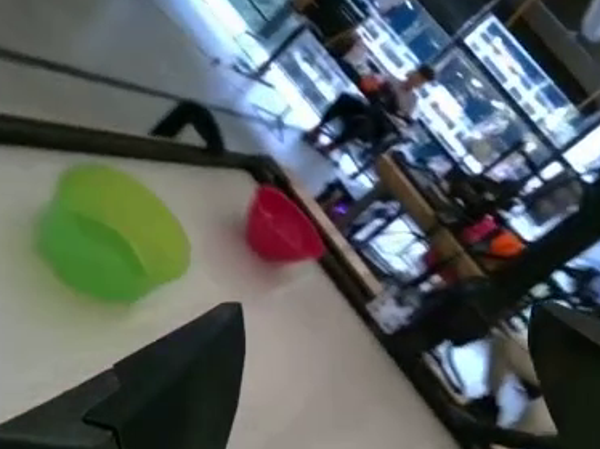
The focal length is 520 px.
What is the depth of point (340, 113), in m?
3.76
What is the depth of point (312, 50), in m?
3.79
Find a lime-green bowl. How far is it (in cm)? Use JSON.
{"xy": [111, 233], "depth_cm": 41.7}
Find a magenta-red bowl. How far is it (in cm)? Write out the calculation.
Location: (283, 225)
Endpoints: (251, 203), (307, 260)
Size in pixels = sqrt((307 - 251)^2 + (260 - 203)^2) = 80 px
Actual size: about 9.8 cm
Depth = focal length * actual size / size in pixels = 520 * 9.8 / 80 = 63.7 cm
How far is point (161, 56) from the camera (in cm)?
300.3
